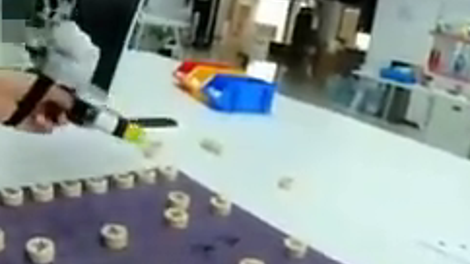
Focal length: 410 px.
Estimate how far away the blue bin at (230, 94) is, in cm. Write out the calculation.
Real size ≈ 18.2 cm
Edges: (202, 91), (272, 96)
Apparent size = √((272 - 202)² + (96 - 91)²) = 70 px
Depth = focal length × real size / apparent size = 410 × 18.2 / 70 = 106.6 cm
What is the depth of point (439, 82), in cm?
368.1
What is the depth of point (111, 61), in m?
0.793
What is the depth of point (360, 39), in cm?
554.5
